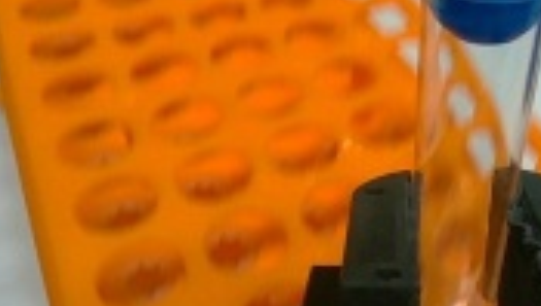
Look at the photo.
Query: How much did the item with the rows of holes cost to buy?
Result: The photo doesn't show its price, so I can't tell.
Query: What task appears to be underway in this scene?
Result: A gripper seems to be handling a clear tube near a rack with many holes, perhaps to place it there or having just taken it out.
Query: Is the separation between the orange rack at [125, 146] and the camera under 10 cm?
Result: no
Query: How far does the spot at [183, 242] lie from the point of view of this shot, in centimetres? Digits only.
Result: 15.1
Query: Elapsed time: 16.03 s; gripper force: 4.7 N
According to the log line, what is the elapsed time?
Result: 16.03 s
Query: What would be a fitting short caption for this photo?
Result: Gripper with a capped tube by a rack
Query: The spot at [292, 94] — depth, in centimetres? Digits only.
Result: 18.8
